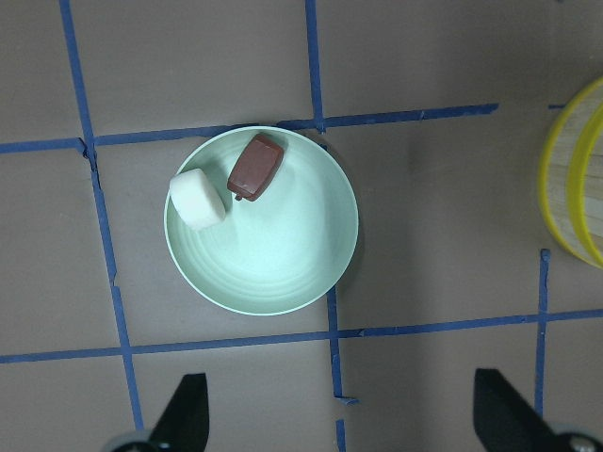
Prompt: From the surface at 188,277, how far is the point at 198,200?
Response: 8.7 cm

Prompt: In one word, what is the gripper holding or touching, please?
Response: Nothing

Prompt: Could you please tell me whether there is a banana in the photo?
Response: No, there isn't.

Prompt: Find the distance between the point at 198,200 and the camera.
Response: 41.6 cm

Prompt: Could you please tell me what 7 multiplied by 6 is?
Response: It's 42.

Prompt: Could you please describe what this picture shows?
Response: A pale green plate holding a small white item and a small brown item sits on a grey surface marked with a grid of blue tape, with a yellow-rimmed object at the right edge and dark gripper fingers at the bottom.

